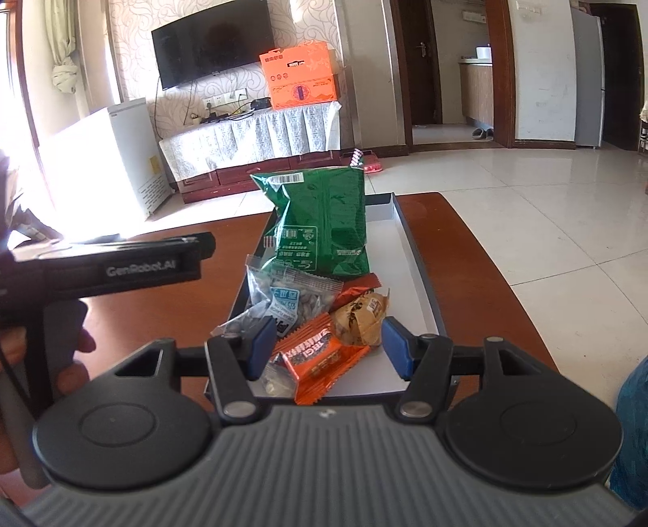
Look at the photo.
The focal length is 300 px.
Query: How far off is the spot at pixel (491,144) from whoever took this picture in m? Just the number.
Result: 2.32
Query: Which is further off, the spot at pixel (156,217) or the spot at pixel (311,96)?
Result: spot at pixel (156,217)
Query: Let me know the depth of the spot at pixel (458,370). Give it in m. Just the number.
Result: 0.08
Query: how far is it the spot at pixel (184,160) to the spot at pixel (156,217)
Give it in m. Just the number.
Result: 0.46
